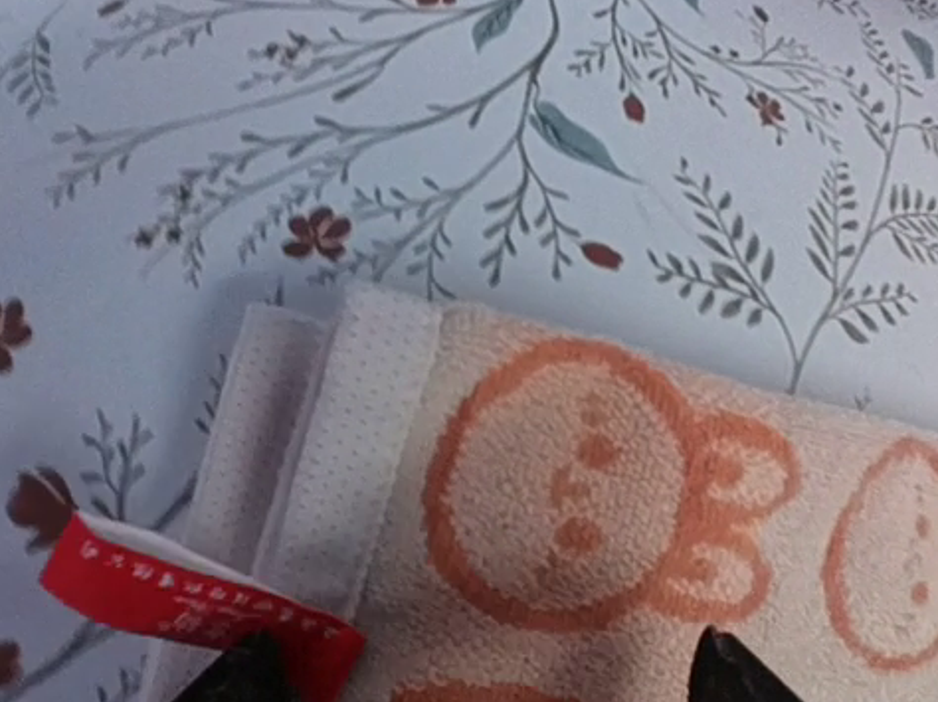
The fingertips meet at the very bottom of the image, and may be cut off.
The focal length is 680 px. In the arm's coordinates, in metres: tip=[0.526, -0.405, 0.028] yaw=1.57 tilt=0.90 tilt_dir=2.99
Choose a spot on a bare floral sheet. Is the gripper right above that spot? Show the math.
Bare floral sheet: at (695, 111)
Going straight down, the gripper lands at: (474, 665)
Offset right in the picture ≈ 0.064 m
Offset up in the picture ≈ 0.139 m
Picture right, in the arm's axes = (cos(yaw), sin(yaw)) = (cos(1.57), sin(1.57)) = (0.001, 1.000)
Picture up, in the arm's axes = (-sin(yaw), cos(yaw)) = (-1.000, 0.001)
Move = offset right × picture right + offset up × picture up = 0.064 × (0.001, 1.000) + 0.139 × (-1.000, 0.001) = (-0.139, 0.064) m
Target = tip + move = (0.526, -0.405) + (-0.139, 0.064) = (0.387, -0.341) m
Distance to move = √((-0.139)² + 0.064²) = 0.153 m
Lined up (within 0.02 m)? 0.153 ≥ 0.02, so no
